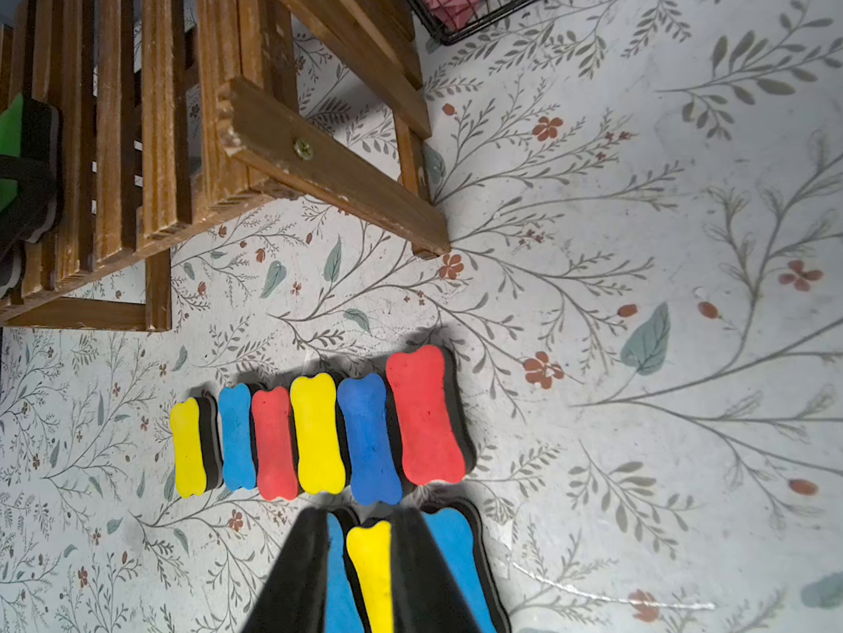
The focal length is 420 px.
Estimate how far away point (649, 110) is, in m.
0.22
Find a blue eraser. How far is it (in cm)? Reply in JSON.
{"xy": [362, 394], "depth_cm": 26.3}
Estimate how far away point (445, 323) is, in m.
0.26
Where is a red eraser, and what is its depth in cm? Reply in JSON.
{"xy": [420, 373], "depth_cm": 24.5}
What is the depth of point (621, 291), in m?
0.21
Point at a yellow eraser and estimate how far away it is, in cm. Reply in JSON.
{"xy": [312, 392], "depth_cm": 28.6}
